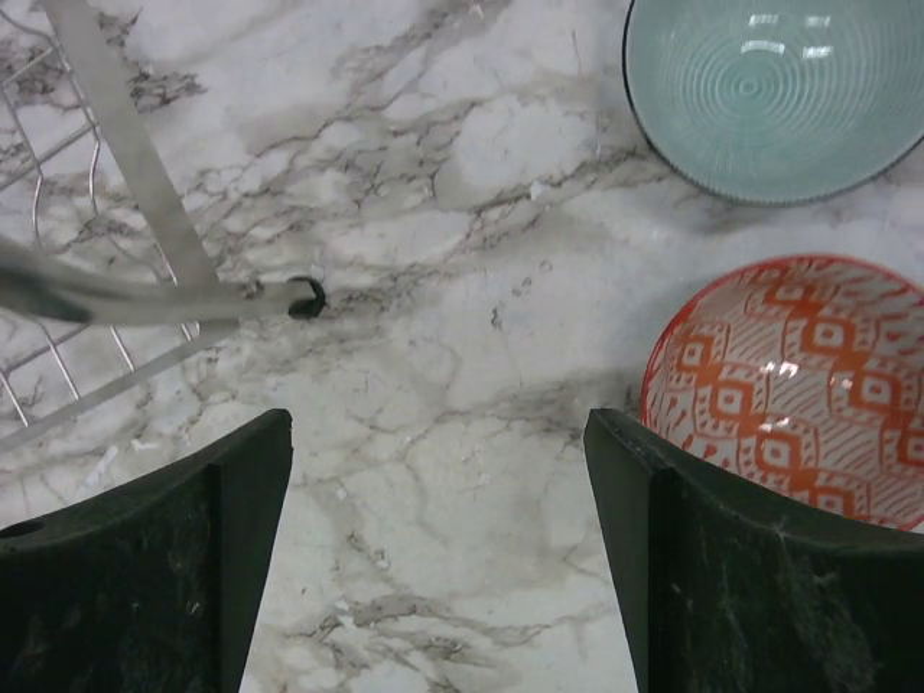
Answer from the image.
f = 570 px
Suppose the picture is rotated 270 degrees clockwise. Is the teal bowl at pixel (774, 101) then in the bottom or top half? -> top
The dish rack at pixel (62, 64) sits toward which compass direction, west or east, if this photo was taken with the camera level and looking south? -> east
